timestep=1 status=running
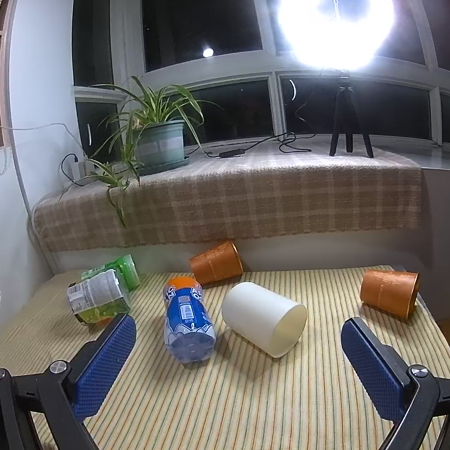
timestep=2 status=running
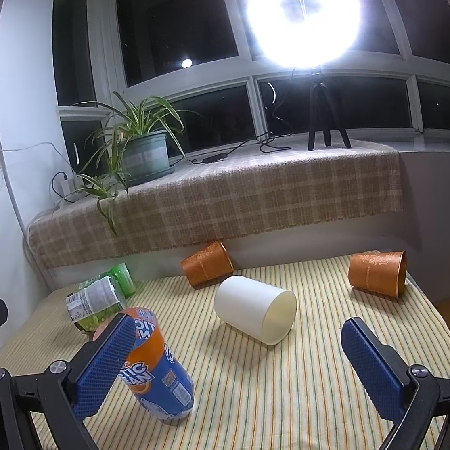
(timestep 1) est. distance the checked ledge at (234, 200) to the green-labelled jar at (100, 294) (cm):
28.1
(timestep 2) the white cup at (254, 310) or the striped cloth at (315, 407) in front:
striped cloth
